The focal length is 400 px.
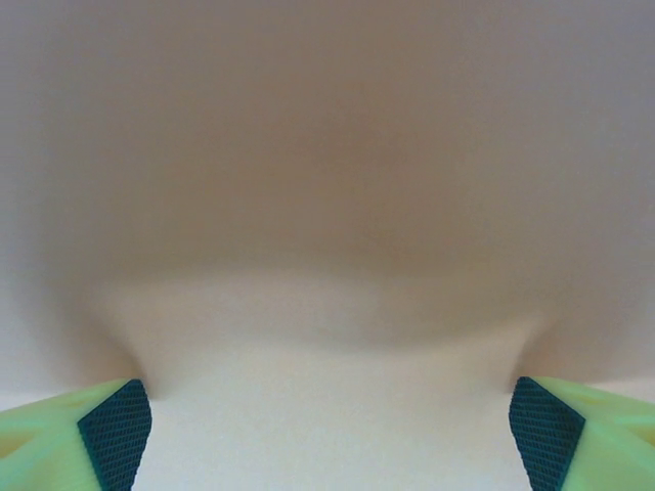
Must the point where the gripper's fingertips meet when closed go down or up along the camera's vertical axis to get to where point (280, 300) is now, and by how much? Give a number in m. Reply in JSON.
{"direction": "up", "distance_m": 0.024}

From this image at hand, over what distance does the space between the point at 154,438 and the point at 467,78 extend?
112 mm

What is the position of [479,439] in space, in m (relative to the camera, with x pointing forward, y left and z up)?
(0.108, -0.042, -0.052)

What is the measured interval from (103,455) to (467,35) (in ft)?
0.322

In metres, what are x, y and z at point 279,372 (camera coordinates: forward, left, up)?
(0.095, 0.010, -0.030)

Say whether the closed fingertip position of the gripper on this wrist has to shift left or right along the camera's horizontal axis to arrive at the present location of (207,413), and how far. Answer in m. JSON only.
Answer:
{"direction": "left", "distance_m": 0.031}

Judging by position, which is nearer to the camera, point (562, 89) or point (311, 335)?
point (562, 89)

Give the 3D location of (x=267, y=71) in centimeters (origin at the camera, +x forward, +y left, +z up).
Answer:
(6.3, 0.9, 2.8)

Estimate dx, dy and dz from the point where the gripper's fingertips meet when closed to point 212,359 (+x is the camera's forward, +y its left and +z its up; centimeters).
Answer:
(0.0, 2.7, 0.9)

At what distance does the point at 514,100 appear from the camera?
0.214 ft

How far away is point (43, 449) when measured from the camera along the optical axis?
62 millimetres

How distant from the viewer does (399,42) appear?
0.061 metres

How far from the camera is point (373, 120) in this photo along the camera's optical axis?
0.067m

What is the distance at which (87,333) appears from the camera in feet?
0.292

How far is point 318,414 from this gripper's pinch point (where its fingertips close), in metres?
0.013

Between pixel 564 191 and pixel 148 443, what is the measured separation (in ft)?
0.382

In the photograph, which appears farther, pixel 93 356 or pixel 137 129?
pixel 93 356

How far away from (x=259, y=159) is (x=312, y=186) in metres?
0.010

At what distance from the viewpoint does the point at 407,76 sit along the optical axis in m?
0.063

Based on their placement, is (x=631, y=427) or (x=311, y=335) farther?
(x=311, y=335)

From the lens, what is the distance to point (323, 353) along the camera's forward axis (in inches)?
3.62

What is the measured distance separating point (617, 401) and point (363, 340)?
0.049m

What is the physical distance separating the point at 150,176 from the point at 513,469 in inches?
4.83

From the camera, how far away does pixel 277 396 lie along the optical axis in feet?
0.325

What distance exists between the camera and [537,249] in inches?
3.11
